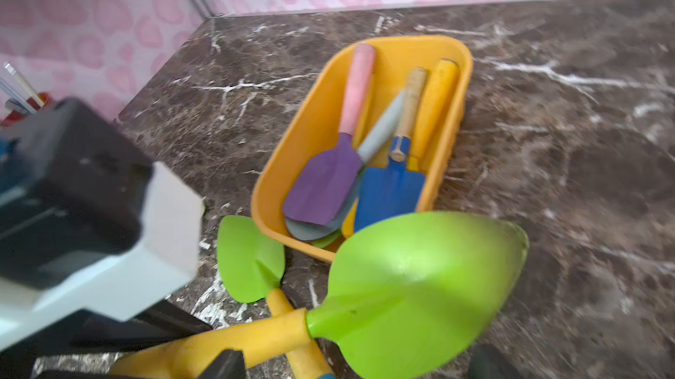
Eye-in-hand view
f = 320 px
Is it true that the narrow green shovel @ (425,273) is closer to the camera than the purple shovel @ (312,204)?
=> Yes
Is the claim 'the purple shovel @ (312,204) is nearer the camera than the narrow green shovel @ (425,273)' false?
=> Yes
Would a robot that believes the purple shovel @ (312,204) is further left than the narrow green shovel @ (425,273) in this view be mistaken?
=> No
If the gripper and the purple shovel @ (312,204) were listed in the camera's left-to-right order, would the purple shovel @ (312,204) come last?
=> No
